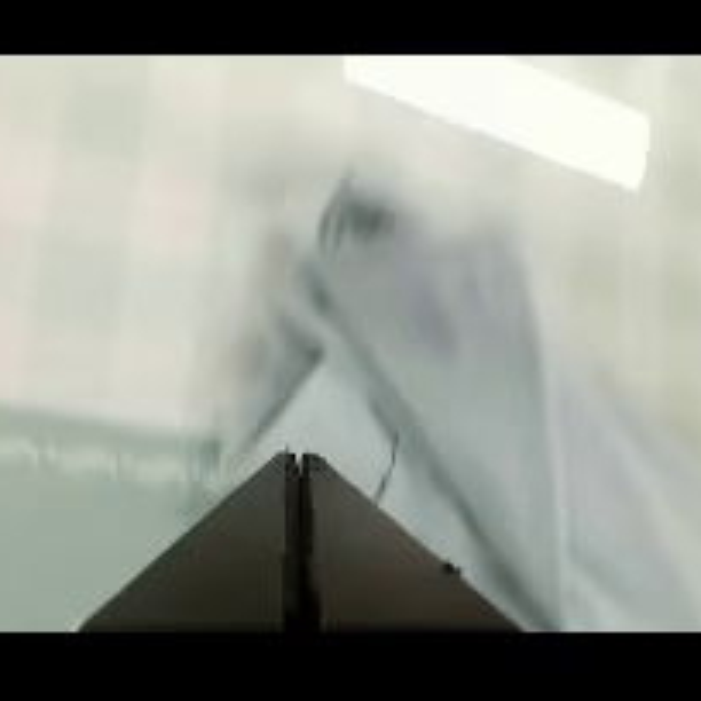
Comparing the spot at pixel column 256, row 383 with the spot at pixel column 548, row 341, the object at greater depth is the spot at pixel column 548, row 341.
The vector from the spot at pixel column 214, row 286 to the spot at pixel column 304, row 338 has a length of 5.5 cm.
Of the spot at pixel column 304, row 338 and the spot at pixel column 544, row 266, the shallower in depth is the spot at pixel column 304, row 338.
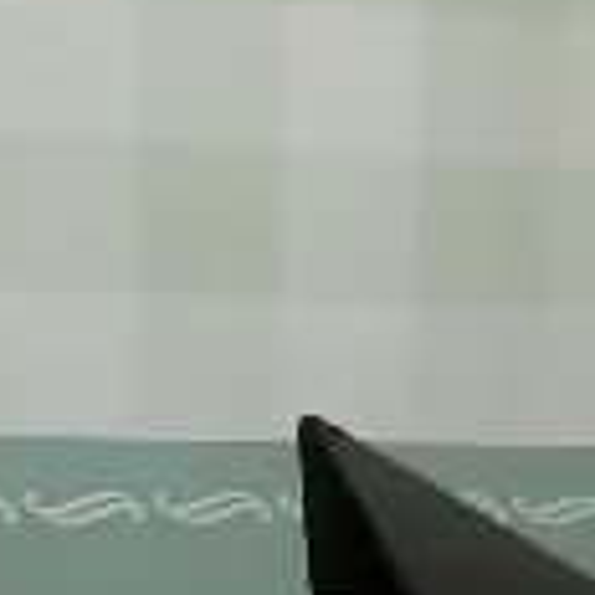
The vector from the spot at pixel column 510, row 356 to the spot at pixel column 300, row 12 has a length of 11.2 cm.
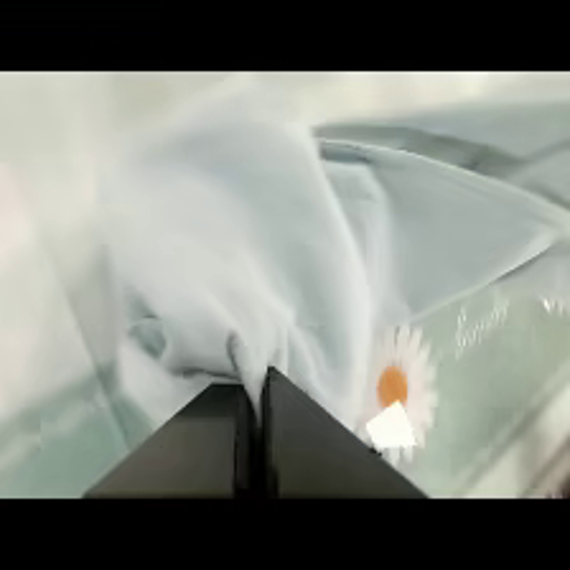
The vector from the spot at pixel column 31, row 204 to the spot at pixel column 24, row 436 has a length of 13.0 cm.
